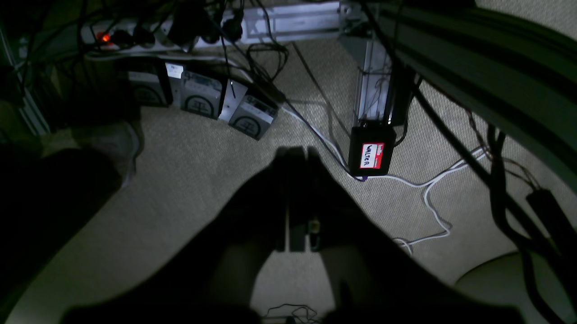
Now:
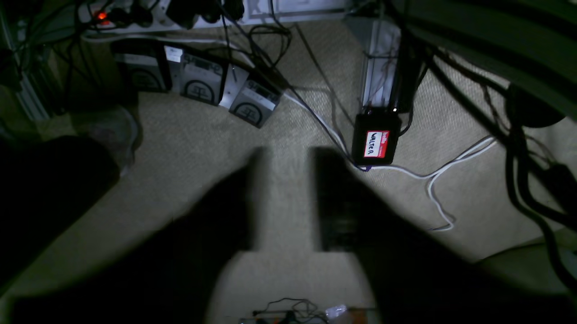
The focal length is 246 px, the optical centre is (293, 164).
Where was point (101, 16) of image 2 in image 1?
[104, 38]
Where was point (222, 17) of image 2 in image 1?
[222, 38]
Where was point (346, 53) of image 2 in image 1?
[341, 69]
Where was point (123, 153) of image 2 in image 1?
[125, 164]
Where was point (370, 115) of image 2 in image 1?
[365, 128]
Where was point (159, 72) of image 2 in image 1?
[161, 88]
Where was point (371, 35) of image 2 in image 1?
[365, 53]
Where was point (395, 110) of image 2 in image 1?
[389, 122]
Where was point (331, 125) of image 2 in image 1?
[327, 137]
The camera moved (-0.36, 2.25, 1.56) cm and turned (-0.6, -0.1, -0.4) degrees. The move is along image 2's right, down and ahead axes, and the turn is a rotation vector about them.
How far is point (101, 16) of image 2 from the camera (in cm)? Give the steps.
Same point in image 1: (104, 38)
Lens distortion: small
Without the rotation = (104, 38) rotated by (0.6, 0.1, 0.4) degrees = (105, 34)
Disparity in y = 34 − 16 = 18 px
Pixels from centre = 34 − 164 = -130 px
Depth = (focal length × move down − pixels from centre × move ahead) / disparity = (246 × 2.25 − (-130) × 1.56) / 18 = (553.5 − (-202.8)) / 18 = 756.3 / 18 = 42.0 cm
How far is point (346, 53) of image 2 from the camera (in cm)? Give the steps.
Same point in image 1: (341, 69)
Lens distortion: small
Without the rotation = (341, 69) rotated by (0.6, 0.1, 0.4) degrees = (342, 66)
Disparity in y = 66 − 53 = 13 px
Pixels from centre = 66 − 164 = -98 px
Depth = (focal length × move down − pixels from centre × move ahead) / disparity = (246 × 2.25 − (-98) × 1.56) / 13 = (553.5 − (-152.88)) / 13 = 706.38 / 13 = 54.3 cm
